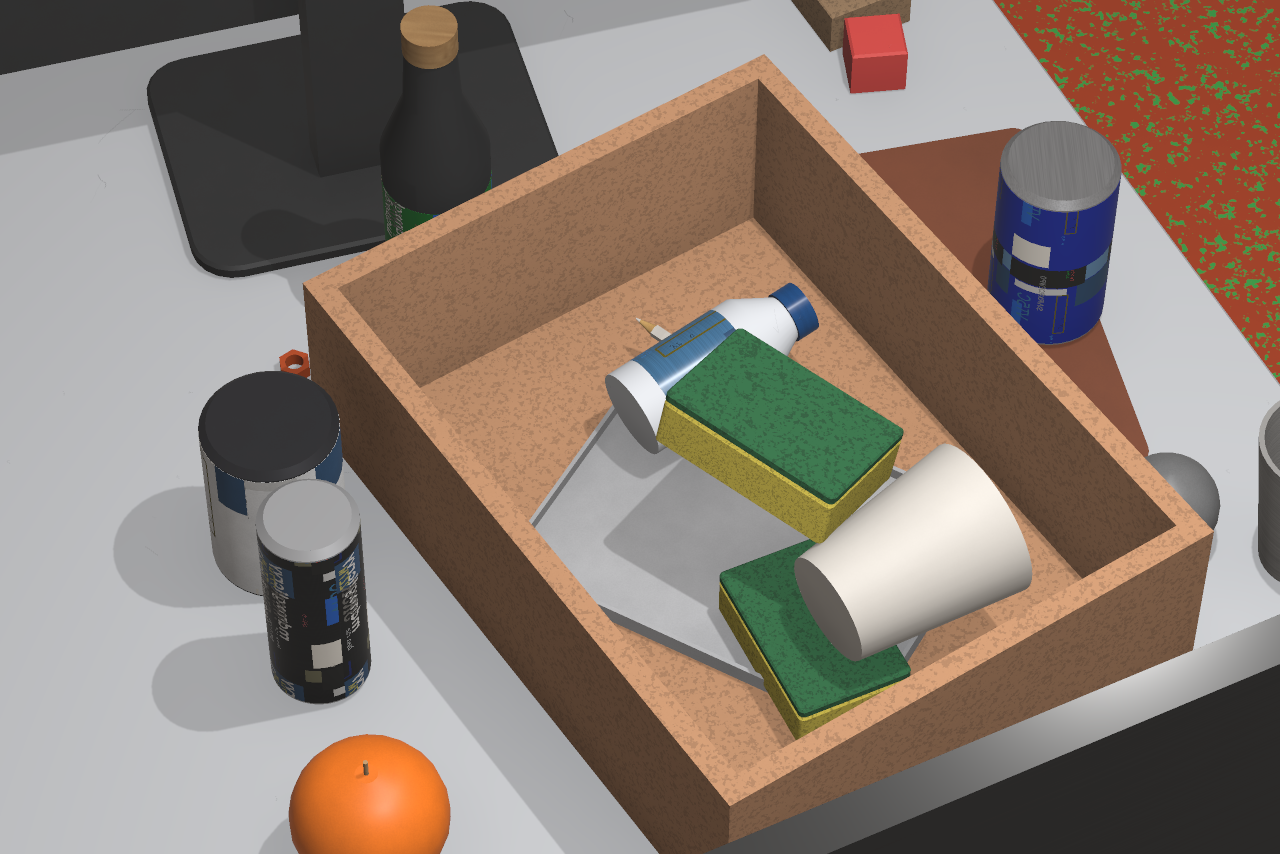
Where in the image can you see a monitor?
(284, 112)

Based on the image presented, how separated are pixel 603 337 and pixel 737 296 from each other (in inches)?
3.21

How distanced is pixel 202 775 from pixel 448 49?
0.401 metres

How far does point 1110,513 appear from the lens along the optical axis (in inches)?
89.95

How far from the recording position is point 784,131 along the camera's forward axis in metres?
2.419

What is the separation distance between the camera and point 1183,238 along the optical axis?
3328 mm

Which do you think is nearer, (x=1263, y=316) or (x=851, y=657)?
(x=851, y=657)

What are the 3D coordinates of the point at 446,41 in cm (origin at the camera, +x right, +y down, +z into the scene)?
(-10.1, -20.2, 228.3)

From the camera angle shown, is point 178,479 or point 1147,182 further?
point 1147,182

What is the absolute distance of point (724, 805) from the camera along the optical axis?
212.5 cm

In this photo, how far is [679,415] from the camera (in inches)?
89.02

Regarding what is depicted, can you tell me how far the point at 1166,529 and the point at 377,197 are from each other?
53.3 centimetres

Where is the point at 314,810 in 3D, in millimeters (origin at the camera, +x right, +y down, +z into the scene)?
(-163, 192, 2183)

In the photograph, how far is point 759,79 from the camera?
241.7 cm

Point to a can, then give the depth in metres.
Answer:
(1054, 229), 2.372 metres

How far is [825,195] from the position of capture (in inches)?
94.90

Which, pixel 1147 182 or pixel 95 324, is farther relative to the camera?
pixel 1147 182

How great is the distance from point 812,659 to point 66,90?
24.11 inches

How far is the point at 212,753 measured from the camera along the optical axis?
7.488 ft
